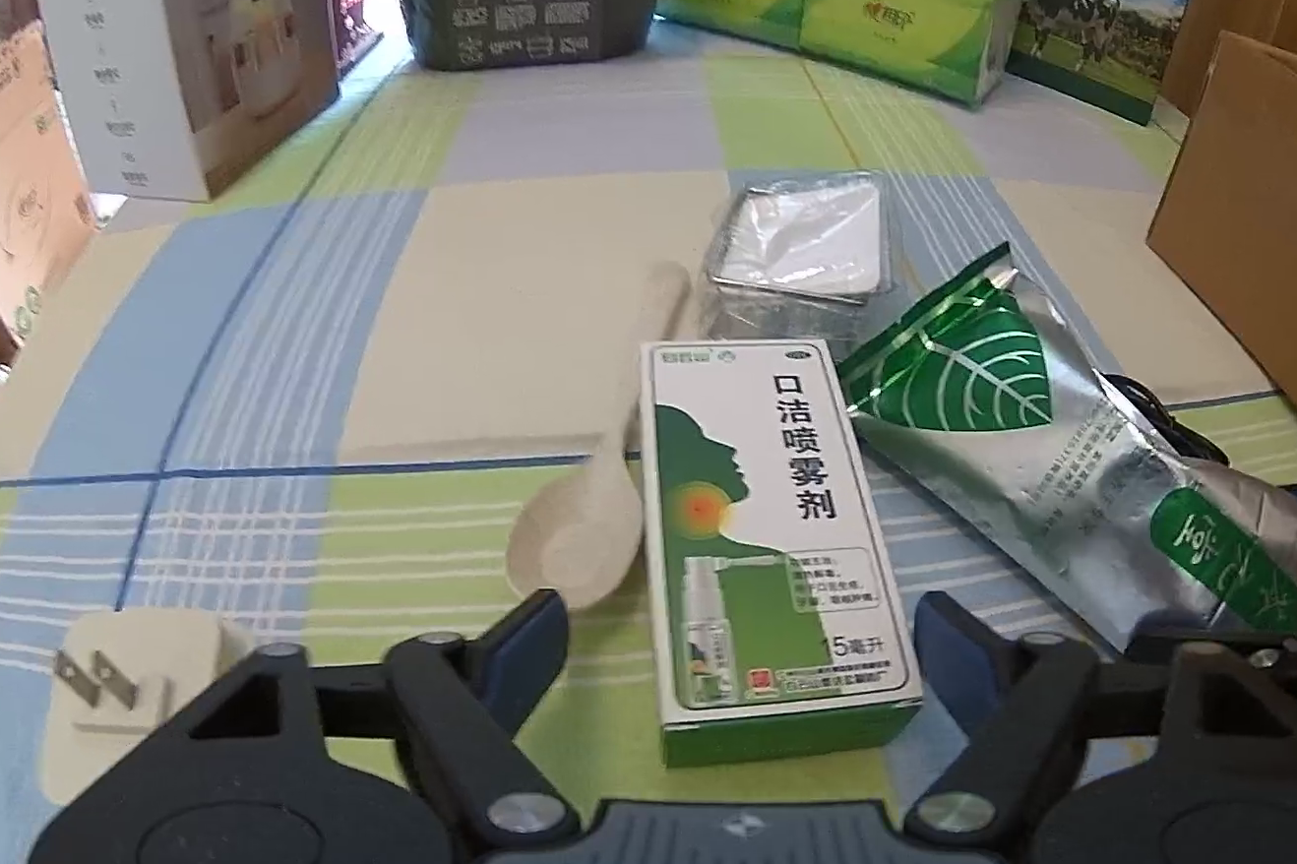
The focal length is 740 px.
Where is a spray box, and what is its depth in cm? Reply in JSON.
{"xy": [781, 644], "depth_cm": 14.9}
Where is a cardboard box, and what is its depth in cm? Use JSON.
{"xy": [1273, 182], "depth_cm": 25.1}
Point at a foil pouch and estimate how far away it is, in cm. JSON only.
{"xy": [978, 391], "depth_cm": 20.4}
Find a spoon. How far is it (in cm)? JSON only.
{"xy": [579, 533], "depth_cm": 19.7}
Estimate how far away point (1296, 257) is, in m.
0.25
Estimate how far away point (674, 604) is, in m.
0.15
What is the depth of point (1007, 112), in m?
0.45
